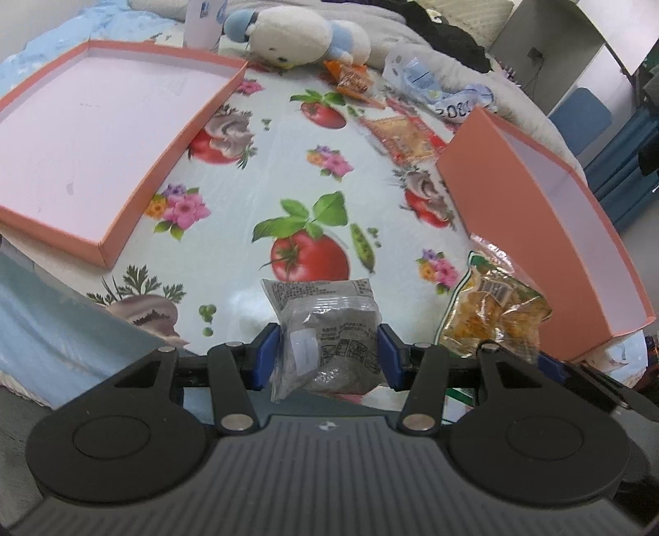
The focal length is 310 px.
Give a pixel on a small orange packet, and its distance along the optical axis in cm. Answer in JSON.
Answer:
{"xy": [350, 81], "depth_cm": 42.3}

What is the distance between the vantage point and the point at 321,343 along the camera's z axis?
0.14 meters

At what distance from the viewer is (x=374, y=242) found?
0.971 ft

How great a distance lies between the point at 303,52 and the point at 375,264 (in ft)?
1.17

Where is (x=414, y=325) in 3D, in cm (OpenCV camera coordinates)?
(7.3, 5.7, 25.6)

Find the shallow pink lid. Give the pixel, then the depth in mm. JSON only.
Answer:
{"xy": [95, 139], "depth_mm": 240}

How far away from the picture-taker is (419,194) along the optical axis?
374 millimetres

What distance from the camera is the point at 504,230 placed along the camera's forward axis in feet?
1.00

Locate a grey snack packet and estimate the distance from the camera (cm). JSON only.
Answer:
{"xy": [329, 330], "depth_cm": 14.1}

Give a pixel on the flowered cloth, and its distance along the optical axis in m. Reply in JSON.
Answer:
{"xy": [255, 173], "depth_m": 0.292}

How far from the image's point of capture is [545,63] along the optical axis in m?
1.42

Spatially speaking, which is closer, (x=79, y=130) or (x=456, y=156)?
(x=79, y=130)

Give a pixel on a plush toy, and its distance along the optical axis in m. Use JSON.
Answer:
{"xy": [297, 35], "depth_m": 0.370}

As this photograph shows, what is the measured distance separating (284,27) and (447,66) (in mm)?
458

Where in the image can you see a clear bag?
(436, 86)

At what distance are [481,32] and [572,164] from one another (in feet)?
4.33

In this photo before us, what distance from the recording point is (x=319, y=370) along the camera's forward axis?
136 mm

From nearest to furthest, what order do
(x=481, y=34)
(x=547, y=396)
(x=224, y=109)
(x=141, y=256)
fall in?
(x=547, y=396)
(x=141, y=256)
(x=224, y=109)
(x=481, y=34)

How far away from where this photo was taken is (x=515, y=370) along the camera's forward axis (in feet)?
0.25

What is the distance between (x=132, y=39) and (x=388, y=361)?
26.03 inches

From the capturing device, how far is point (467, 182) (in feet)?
1.21

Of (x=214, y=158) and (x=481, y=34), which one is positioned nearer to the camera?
(x=214, y=158)

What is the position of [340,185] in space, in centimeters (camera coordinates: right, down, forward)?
(1.1, -8.0, 32.6)
